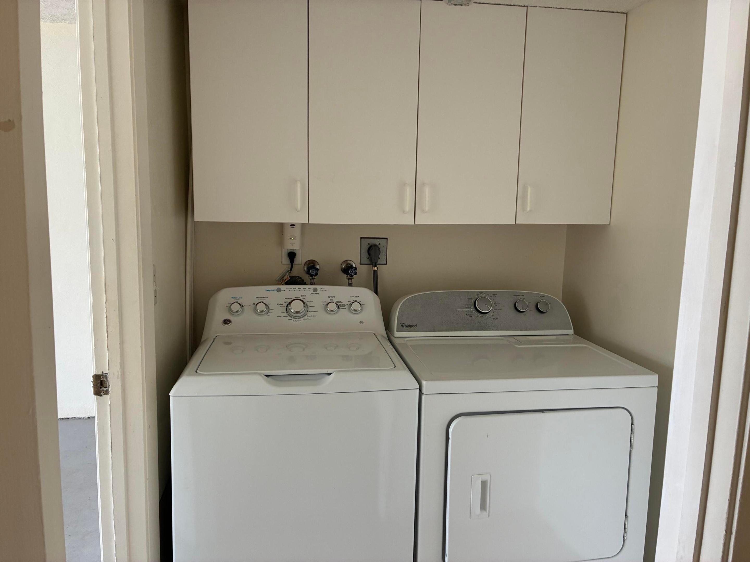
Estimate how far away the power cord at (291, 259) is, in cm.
227.1
